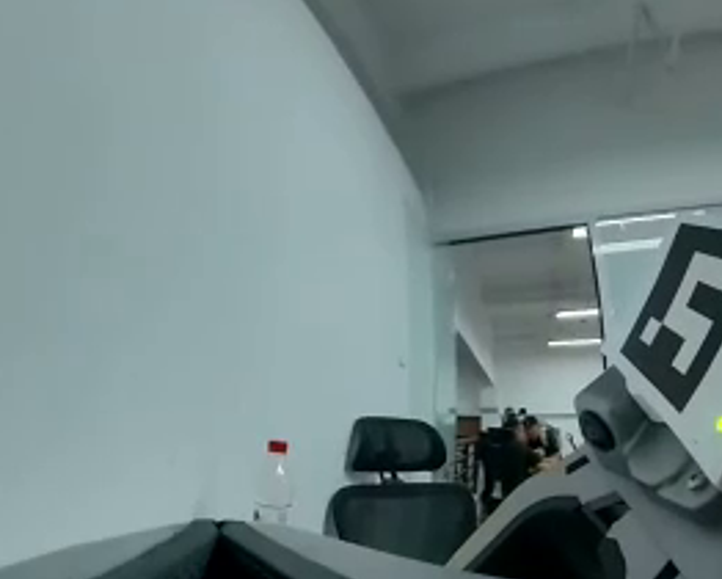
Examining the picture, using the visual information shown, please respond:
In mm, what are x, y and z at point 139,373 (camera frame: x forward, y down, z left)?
(515, 119, 305)

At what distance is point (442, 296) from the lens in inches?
101.54

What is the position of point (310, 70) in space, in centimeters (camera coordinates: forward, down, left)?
(130.8, -72.3, 13.3)

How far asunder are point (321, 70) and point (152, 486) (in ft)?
4.596

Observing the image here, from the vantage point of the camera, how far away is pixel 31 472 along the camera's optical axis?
339 millimetres

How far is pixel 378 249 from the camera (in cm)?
167.7

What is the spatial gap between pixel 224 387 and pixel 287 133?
2.310 feet

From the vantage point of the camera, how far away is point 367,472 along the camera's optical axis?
4.187ft

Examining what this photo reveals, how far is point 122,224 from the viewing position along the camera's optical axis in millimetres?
519

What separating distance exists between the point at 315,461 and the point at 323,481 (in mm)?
83

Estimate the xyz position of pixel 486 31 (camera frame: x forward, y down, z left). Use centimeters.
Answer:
(266.3, -167.8, -91.0)

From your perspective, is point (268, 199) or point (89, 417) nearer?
point (89, 417)

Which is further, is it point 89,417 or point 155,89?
point 155,89

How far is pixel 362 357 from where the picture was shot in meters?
1.371

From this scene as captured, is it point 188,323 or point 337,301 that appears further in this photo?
point 337,301

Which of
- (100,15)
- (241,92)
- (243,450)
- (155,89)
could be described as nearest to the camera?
(100,15)

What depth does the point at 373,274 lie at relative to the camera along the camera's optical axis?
1.569 meters

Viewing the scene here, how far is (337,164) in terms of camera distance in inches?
54.35

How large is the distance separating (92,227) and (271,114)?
0.655 metres

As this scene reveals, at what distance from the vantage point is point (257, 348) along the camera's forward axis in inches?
31.86

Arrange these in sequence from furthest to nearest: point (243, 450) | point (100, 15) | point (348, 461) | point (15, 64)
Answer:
point (348, 461) → point (243, 450) → point (100, 15) → point (15, 64)

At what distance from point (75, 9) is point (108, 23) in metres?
0.064

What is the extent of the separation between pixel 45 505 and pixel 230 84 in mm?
876
